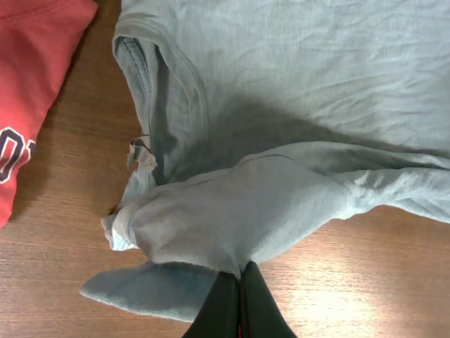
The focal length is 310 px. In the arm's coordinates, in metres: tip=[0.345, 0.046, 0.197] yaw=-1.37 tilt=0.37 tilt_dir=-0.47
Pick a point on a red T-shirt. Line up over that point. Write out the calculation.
Red T-shirt: at (9, 38)
Spot straight below the gripper: (191, 170)
Gap right in the picture ~ -0.130 m
Gap up in the picture ~ 0.106 m
Picture right, in the arm's axes = (cos(yaw), sin(yaw)) = (cos(-1.37), sin(-1.37)) = (0.199, -0.980)
Picture up, in the arm's axes = (-sin(yaw), cos(yaw)) = (0.980, 0.199)
Move = gap right * picture right + gap up * picture up = -0.130 * (0.199, -0.980) + 0.106 * (0.980, 0.199) = (0.078, 0.148) m
Goal = tip + move = (0.345, 0.046) + (0.078, 0.148) = (0.423, 0.194) m
Distance to move = sqrt(0.078**2 + 0.148**2) = 0.167 m
Already lined up (within 0.02 m)? 0.167 >= 0.02, so no
